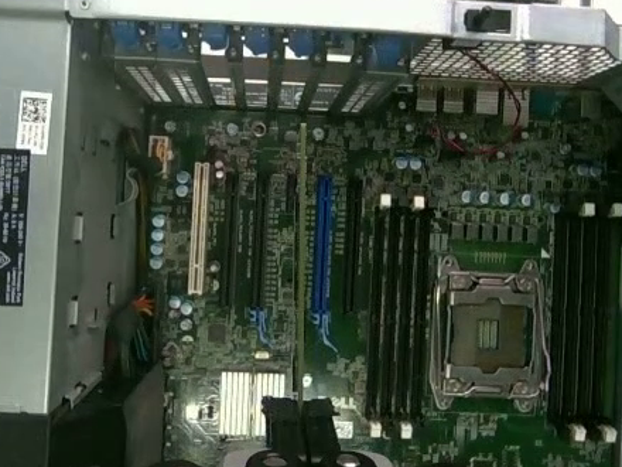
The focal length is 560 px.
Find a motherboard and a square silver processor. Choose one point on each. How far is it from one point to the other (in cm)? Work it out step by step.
Motherboard: at (393, 265), depth ≈ 37.3 cm
Square silver processor: at (488, 337), depth ≈ 37.3 cm
Offset in the image plane ≈ 8.0 cm
Depth offset = 37.3 − 37.3 = 0.0 cm
Straight-line distance = √(offset in the image plane² + depth offset²) = √(8.0² + 0.0²) = 8.0 cm
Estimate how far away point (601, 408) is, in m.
0.372
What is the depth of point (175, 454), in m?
0.368
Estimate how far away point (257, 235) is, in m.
0.367
